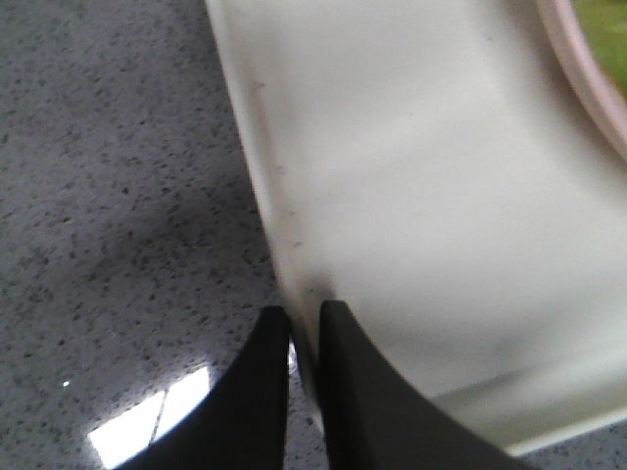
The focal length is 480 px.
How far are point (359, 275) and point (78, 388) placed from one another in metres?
0.132

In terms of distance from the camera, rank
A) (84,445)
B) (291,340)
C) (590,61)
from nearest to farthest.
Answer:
(291,340) < (590,61) < (84,445)

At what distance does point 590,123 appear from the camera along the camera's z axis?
5.57 inches

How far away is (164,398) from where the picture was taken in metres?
0.198

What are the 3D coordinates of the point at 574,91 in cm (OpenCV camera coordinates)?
(8.0, -3.6, 14.2)

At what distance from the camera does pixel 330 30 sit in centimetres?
14.0

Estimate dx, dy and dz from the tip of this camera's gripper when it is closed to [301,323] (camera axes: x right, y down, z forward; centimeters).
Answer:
(0.0, -0.4, -0.3)

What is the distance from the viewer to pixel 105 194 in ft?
0.658

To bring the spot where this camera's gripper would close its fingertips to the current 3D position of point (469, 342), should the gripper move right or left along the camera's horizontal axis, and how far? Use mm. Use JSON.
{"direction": "right", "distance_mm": 47}

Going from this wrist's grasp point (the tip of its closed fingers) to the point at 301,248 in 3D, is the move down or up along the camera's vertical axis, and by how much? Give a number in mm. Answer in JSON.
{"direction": "up", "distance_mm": 21}

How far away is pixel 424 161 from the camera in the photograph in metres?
0.138

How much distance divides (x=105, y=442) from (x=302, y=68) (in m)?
0.164

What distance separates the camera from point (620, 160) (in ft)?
0.463

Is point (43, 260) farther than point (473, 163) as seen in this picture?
Yes

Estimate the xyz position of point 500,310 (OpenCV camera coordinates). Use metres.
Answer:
(0.056, 0.027, 0.136)

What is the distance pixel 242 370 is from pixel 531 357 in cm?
9.0

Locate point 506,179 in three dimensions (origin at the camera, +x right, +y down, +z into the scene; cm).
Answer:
(5.9, -1.0, 13.9)

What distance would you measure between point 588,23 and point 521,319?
0.087 m

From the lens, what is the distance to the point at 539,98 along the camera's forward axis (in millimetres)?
141

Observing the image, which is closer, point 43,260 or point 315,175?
point 315,175

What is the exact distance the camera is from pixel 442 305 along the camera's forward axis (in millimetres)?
135

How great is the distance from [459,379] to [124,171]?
0.488 feet

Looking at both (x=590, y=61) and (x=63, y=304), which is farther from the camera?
(x=63, y=304)

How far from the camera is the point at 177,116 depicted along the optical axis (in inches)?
8.08

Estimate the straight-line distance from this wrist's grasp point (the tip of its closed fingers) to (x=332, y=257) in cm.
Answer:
2.5

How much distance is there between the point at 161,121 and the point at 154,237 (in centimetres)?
4.9

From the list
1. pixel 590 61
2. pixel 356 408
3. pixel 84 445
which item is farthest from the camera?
pixel 84 445
